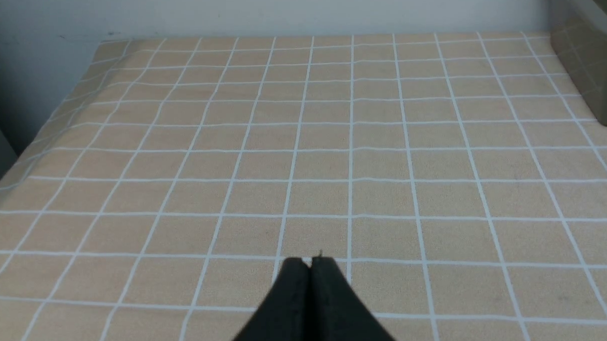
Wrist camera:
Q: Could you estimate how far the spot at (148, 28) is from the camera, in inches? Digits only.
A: 23.4
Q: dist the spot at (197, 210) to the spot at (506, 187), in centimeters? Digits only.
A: 23.0
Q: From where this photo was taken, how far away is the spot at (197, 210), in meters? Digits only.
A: 0.340
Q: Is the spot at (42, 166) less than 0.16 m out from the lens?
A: no
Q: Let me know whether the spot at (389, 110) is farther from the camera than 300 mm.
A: yes
